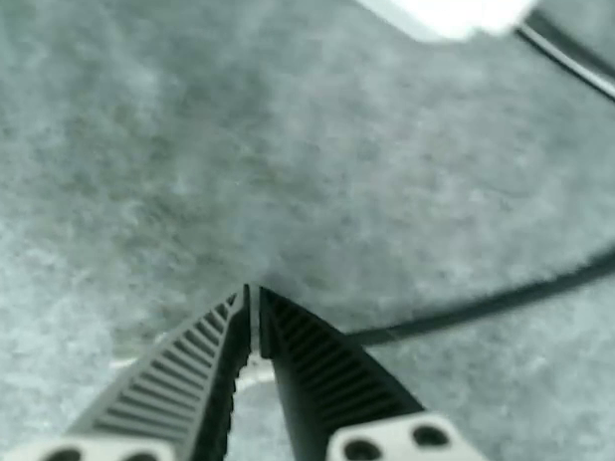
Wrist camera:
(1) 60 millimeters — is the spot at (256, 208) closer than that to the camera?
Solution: No.
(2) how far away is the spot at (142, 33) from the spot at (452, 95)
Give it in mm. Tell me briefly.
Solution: Roughly 74 millimeters.
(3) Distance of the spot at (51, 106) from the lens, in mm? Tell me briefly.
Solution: Maybe 109 millimeters.
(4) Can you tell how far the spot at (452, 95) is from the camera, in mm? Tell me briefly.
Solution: Around 110 millimeters.
